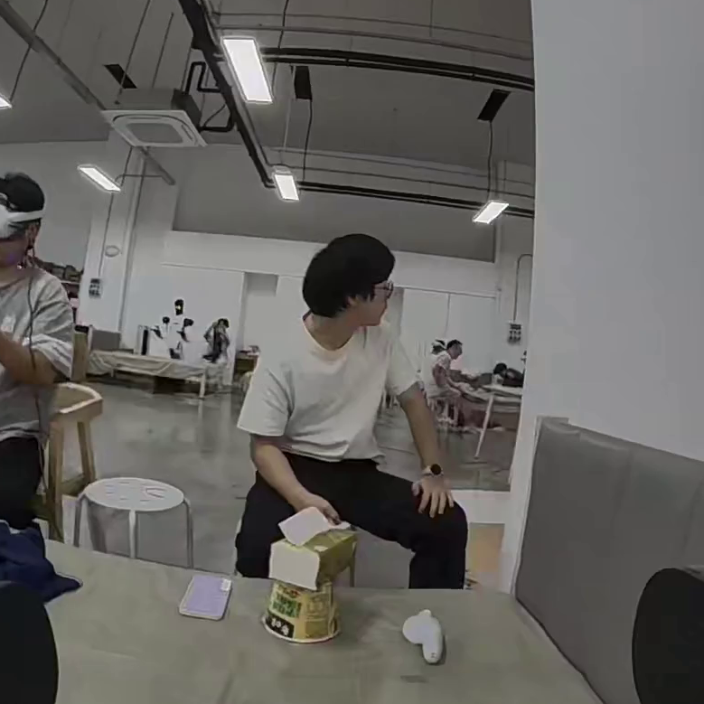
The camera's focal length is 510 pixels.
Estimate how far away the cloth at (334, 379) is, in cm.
143.9
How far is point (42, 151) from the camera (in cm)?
946.1
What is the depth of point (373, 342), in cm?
149.7
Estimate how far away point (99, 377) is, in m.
7.994
